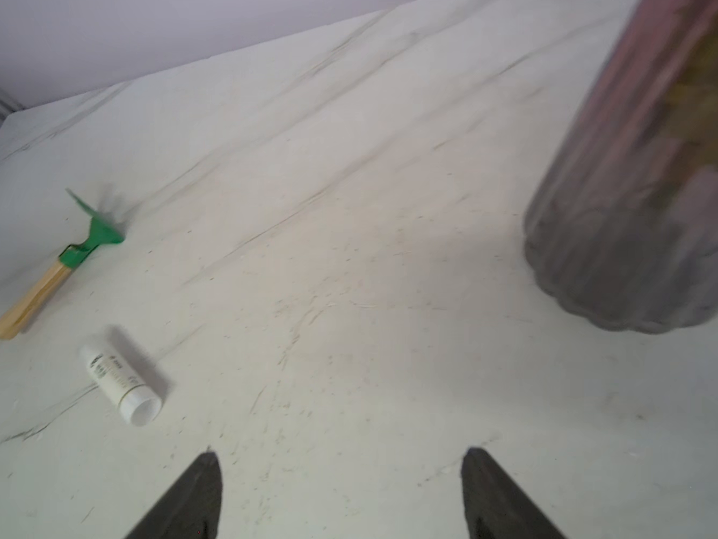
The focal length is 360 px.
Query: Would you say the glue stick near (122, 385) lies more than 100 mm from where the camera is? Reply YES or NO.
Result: YES
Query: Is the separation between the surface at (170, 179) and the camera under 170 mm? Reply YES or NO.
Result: NO
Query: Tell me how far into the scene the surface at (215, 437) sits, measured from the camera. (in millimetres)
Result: Around 261 mm
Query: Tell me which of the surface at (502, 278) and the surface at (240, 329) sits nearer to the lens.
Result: The surface at (502, 278)
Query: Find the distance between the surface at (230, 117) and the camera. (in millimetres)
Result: Around 401 mm
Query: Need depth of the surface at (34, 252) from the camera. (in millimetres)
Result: Around 416 mm
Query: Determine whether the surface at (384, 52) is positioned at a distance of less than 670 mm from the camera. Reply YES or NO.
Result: YES
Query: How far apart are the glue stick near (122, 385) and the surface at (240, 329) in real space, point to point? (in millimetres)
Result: Around 100 mm
